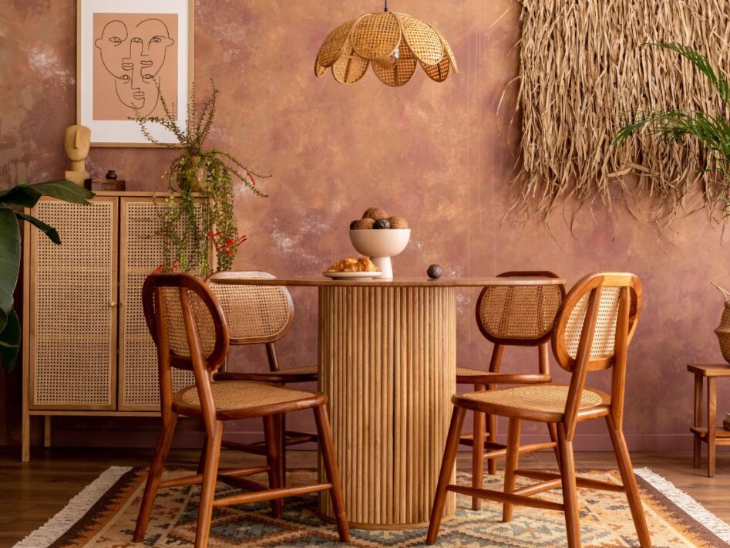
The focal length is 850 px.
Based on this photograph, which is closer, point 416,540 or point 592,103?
point 416,540

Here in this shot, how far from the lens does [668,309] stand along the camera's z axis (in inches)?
170

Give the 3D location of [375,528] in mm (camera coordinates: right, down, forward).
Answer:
(36, 847, 2837)

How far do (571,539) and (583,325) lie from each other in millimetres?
604

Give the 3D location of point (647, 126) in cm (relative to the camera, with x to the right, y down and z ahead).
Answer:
(141, -73, 420)

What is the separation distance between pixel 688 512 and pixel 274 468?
5.03 ft

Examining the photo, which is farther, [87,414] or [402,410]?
[87,414]

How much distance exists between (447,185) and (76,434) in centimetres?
227

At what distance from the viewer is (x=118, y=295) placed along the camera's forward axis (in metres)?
4.03

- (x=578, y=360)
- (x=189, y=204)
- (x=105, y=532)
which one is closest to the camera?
(x=578, y=360)

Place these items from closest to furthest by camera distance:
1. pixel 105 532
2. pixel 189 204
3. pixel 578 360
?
pixel 578 360 < pixel 105 532 < pixel 189 204

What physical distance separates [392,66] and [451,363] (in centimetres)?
125

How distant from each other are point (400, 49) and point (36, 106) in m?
2.17

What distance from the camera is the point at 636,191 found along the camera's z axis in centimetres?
429

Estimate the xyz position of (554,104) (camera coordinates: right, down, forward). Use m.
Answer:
(0.95, -0.85, 4.25)

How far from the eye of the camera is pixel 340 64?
11.1 feet

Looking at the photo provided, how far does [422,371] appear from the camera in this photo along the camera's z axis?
9.27ft

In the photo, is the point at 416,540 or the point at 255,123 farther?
the point at 255,123

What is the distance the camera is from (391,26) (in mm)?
2922

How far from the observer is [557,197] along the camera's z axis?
169 inches

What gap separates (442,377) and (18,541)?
148 centimetres

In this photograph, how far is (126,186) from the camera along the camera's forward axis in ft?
14.3

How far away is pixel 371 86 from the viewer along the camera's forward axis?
4.34 metres
